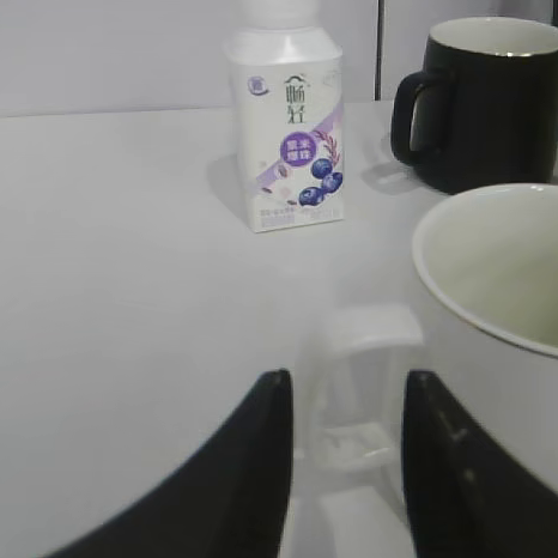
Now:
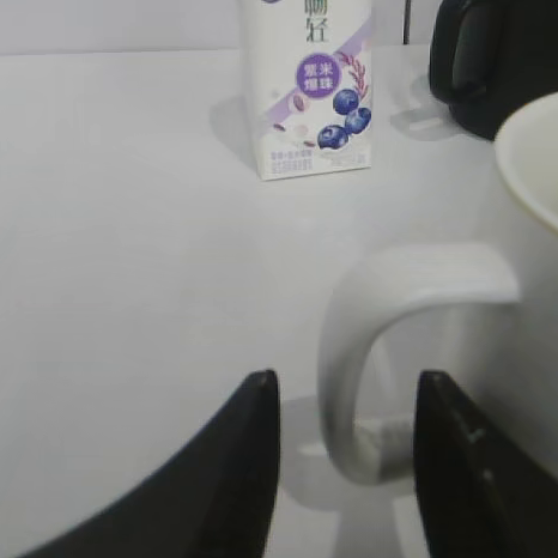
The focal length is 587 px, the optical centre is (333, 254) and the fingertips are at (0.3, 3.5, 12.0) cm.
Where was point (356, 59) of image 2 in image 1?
[329, 135]
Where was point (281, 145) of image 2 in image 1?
[269, 204]
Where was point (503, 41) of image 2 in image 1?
[451, 114]
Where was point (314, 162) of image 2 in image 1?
[296, 217]
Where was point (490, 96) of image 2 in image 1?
[443, 156]
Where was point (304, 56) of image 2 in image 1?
[287, 135]
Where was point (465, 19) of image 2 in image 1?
[418, 98]
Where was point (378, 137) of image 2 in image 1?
[350, 193]
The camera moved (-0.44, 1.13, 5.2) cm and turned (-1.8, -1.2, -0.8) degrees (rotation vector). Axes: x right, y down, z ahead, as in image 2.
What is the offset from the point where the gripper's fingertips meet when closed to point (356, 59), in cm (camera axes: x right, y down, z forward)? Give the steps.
Same point in image 1: (329, 135)
Lens distortion: small
Corrected for the turn = (329, 135) rotated by (1.8, 1.2, 0.8) degrees = (343, 116)
Disparity in y = 116 - 59 = 57 px
Pixels from centre = 116 - 254 = -138 px
Depth = (focal length * move down - pixels from centre * move ahead) / disparity = (587 * 1.13 - (-138) * 5.2) / 57 = (663.31 - (-717.6)) / 57 = 1380.91 / 57 = 24.2 cm
Right of the camera = (x - centre x) * depth / focal length = (356 - 333) * 24.2 / 587 = 0.9 cm
Down from the camera = (y - centre y) * depth / focal length = (59 - 254) * 24.2 / 587 = -8.0 cm
Offset = (right, down, depth) - fingertips = (0.9, -8.0, 24.2) - (0.3, 3.5, 12.0) = (0.6, -11.5, 12.2) cm
Between the fingers? no
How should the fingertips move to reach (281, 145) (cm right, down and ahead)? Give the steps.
Same point in image 1: (269, 204)
Lens distortion: small
Corrected for the turn = (269, 204) rotated by (1.8, 1.2, 0.8) degrees = (282, 185)
Disparity in y = 185 - 145 = 40 px
Pixels from centre = 185 - 254 = -69 px
Depth = (focal length * move down - pixels from centre * move ahead) / disparity = (587 * 1.13 - (-69) * 5.2) / 40 = (663.31 - (-358.8)) / 40 = 1022.11 / 40 = 25.6 cm
Right of the camera = (x - centre x) * depth / focal length = (281 - 333) * 25.6 / 587 = -2.3 cm
Down from the camera = (y - centre y) * depth / focal length = (145 - 254) * 25.6 / 587 = -4.8 cm
Offset = (right, down, depth) - fingertips = (-2.3, -4.8, 25.6) - (0.3, 3.5, 12.0) = (-2.6, -8.3, 13.6) cm
Between the fingers? no
